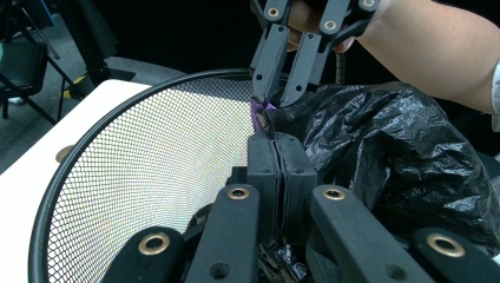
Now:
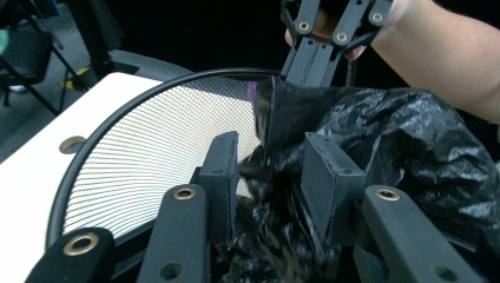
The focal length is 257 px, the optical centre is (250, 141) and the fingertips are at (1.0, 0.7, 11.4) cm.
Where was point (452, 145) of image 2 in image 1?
[435, 142]
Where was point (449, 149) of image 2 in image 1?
[433, 146]
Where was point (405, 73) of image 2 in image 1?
[394, 68]
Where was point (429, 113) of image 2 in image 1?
[411, 112]
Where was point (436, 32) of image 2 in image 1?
[424, 23]
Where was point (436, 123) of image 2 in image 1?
[419, 121]
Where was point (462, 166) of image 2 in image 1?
[446, 162]
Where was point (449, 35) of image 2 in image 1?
[437, 26]
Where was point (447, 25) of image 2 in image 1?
[434, 16]
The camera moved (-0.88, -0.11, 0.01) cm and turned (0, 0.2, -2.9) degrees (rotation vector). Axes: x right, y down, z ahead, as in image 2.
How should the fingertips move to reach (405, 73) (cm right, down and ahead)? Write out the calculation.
In image 1: (394, 68)
Lens distortion: small
Without the rotation = (394, 68) rotated by (0, -0.2, 2.9) degrees = (396, 75)
Parallax in x = 396 - 405 = -9 px, too small to triangulate
Depth ~ 29.1 cm
Right of the camera ~ 17.7 cm
Down from the camera ~ -7.8 cm
From the fingertips = (right, down, depth) - fingertips = (17.7, -7.8, 29.1) - (1.0, 0.7, 11.4) = (16.7, -8.5, 17.7) cm
Between the fingers? no
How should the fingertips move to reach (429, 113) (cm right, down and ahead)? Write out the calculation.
In image 1: (411, 112)
Lens distortion: small
Without the rotation = (411, 112) rotated by (0, -0.2, 2.9) degrees = (411, 120)
Parallax in x = 411 - 429 = -18 px
Pixels from centre = 411 - 250 = 161 px
Depth = (focal length * move right - pixels from centre * move ahead) / parallax = (257 * (-0.88) - 161 * 0.01) / (-18) = (-226.16 - 1.61) / (-18) = -227.77 / (-18) = 12.7 cm
Right of the camera ~ 9.0 cm
Down from the camera ~ -1.4 cm
From the fingertips = (right, down, depth) - fingertips = (9.0, -1.4, 12.7) - (1.0, 0.7, 11.4) = (8.0, -2.1, 1.3) cm
Between the fingers? no
